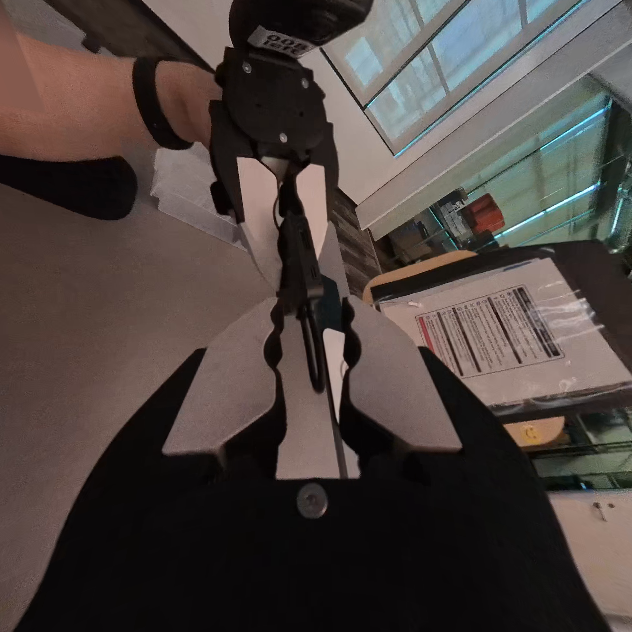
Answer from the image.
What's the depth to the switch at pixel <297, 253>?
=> 0.17 m.
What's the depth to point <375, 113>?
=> 2.75 m.
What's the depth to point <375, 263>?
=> 3.41 m.
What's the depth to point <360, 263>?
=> 3.02 m.
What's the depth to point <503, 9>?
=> 2.21 m.
